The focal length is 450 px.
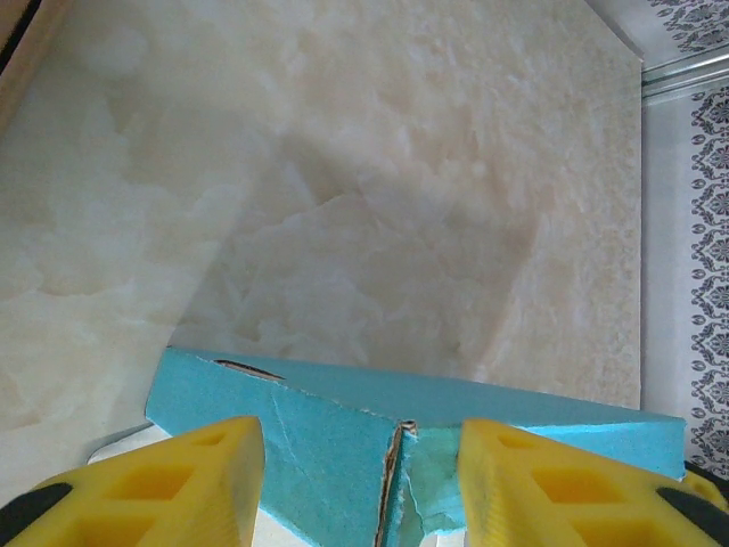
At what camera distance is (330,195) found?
23.4 centimetres

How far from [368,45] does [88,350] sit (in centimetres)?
21.1

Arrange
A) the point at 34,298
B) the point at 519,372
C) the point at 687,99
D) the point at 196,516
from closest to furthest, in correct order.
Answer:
1. the point at 196,516
2. the point at 34,298
3. the point at 519,372
4. the point at 687,99

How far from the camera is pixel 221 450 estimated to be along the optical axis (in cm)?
7.5

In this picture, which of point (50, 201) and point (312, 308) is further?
point (312, 308)

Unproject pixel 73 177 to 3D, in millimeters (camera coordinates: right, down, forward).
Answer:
(-101, -36, 158)

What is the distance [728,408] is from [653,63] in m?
0.452

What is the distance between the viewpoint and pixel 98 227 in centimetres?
16.3

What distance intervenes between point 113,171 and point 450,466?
155 millimetres

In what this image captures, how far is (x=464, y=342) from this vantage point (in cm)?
30.9

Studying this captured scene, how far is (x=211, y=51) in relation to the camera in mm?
192

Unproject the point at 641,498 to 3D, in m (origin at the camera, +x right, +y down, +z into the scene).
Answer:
(0.039, 0.031, 0.061)

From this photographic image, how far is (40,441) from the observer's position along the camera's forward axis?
151 mm

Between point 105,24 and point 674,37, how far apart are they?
641 mm

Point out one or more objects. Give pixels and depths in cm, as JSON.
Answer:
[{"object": "teal wall", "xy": [332, 446], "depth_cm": 9.6}]

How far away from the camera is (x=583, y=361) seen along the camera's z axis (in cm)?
44.1

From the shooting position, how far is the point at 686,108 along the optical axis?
0.601m
